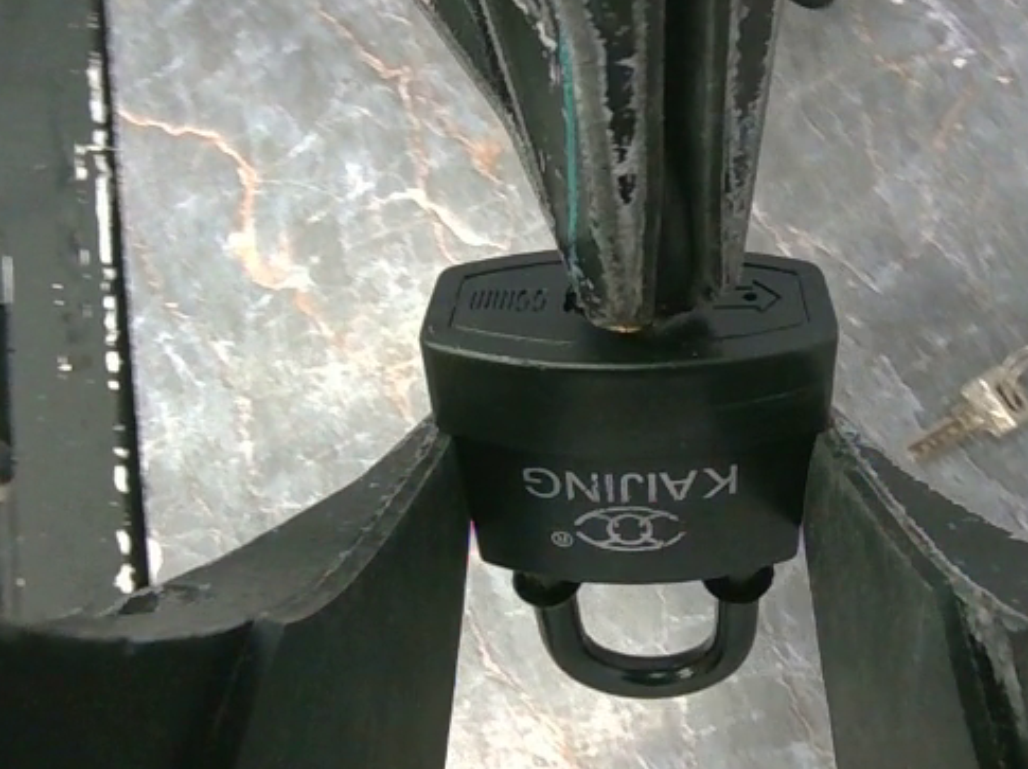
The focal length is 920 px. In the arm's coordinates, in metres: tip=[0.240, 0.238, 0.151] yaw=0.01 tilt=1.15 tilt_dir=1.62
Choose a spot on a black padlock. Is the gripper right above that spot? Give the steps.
Black padlock: at (628, 424)
Where the gripper would land: (642, 423)
Gap right in the picture ~ 0.001 m
Gap up in the picture ~ -0.004 m
Picture right, in the arm's axes = (cos(yaw), sin(yaw)) = (cos(0.01), sin(0.01)) = (1.000, 0.010)
Picture up, in the arm's axes = (-sin(yaw), cos(yaw)) = (-0.010, 1.000)
Move = gap right * picture right + gap up * picture up = 0.001 * (1.000, 0.010) + (-0.004) * (-0.010, 1.000) = (0.001, -0.004) m
Goal = tip + move = (0.240, 0.238) + (0.001, -0.004) = (0.241, 0.234) m
Length of the move = sqrt(0.001**2 + (-0.004)**2) = 0.004 m
Lined up (within 0.02 m)? 0.004 < 0.02, so yes
